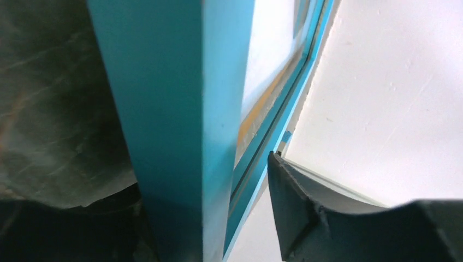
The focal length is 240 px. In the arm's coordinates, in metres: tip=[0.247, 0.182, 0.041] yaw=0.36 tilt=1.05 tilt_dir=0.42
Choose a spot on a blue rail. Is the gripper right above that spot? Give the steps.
Blue rail: at (174, 109)
Going straight down, the gripper lands at: (188, 139)
Gap right in the picture ≈ -0.047 m
Gap up in the picture ≈ 0.085 m
Picture right, in the arm's axes = (cos(yaw), sin(yaw)) = (cos(0.36), sin(0.36)) = (0.936, 0.352)
Picture up, in the arm's axes = (-sin(yaw), cos(yaw)) = (-0.352, 0.936)
Move = gap right × picture right + gap up × picture up = -0.047 × (0.936, 0.352) + 0.085 × (-0.352, 0.936) = (-0.074, 0.063) m
New position = tip + move = (0.247, 0.182) + (-0.074, 0.063) = (0.173, 0.245) m
Length of the move = √((-0.074)² + 0.063²) = 0.097 m
Lined up (within 0.02 m)? 0.097 ≥ 0.02, so no
